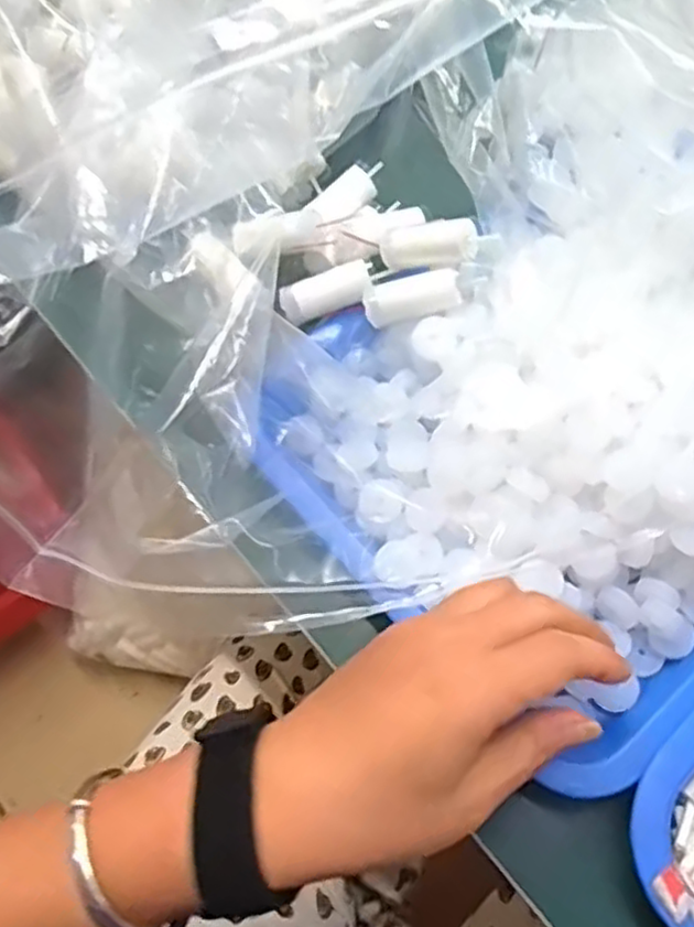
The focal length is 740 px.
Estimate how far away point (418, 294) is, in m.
0.37
